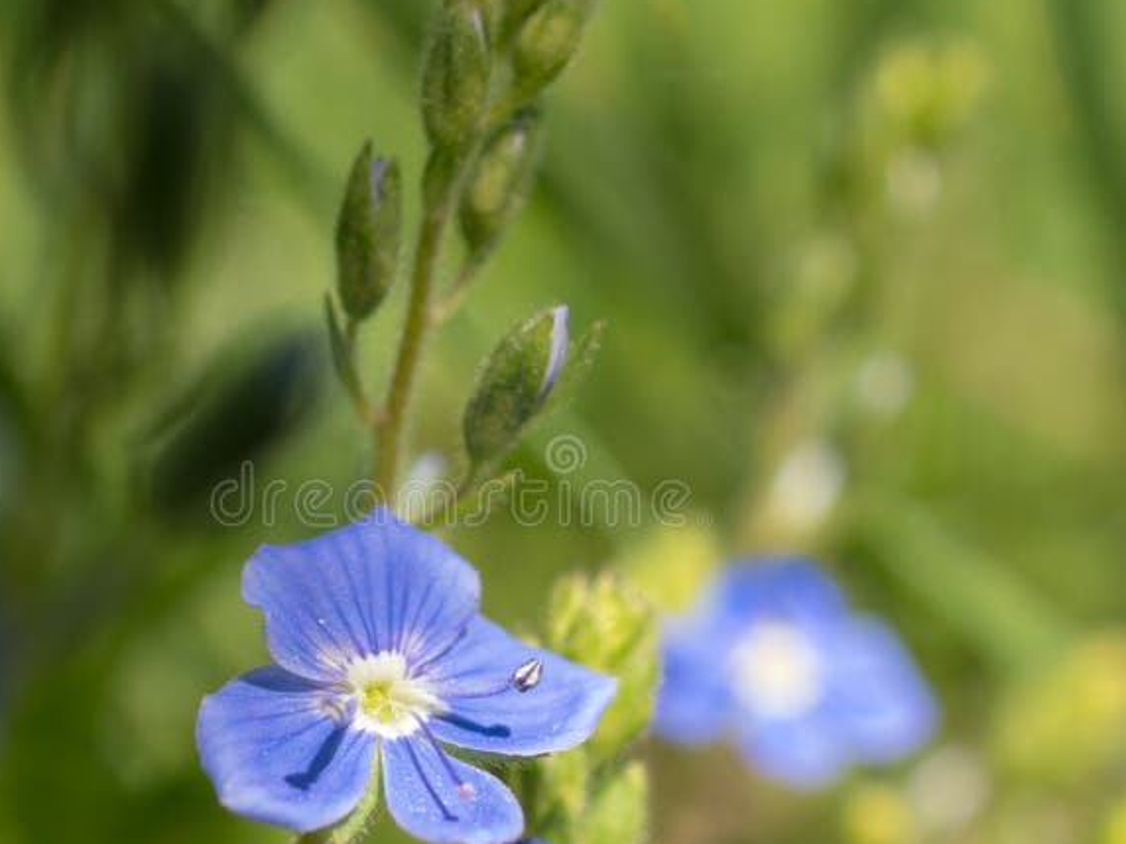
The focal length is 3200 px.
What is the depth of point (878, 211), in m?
0.142
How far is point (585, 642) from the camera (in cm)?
9.1
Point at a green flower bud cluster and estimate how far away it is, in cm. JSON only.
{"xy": [479, 160], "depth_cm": 9.1}
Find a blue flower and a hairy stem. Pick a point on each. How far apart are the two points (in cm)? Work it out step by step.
Blue flower: at (384, 691), depth ~ 8.9 cm
Hairy stem: at (414, 317), depth ~ 8.9 cm
Offset in the image plane ~ 1.0 cm
Depth offset = 8.9 - 8.9 = 0.0 cm
Straight-line distance = sqrt(offset in the image plane**2 + depth offset**2) = sqrt(1.0**2 + 0.0**2) = 1.0 cm
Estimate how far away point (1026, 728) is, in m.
0.130
